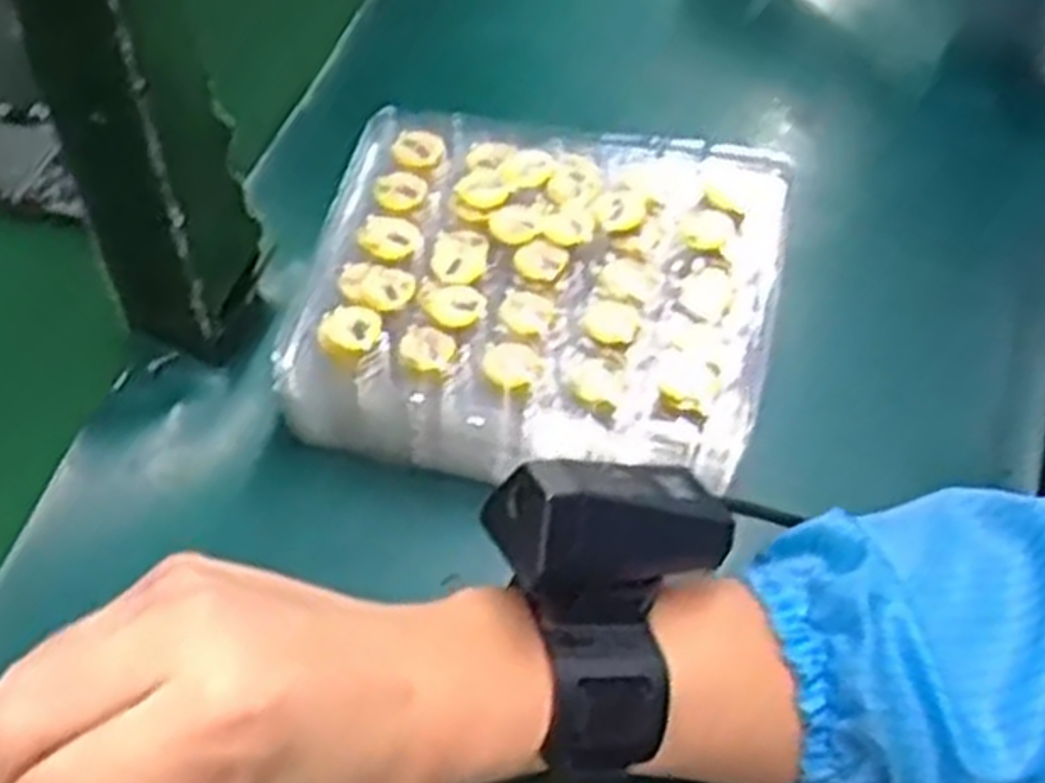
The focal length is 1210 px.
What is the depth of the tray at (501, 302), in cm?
48.7
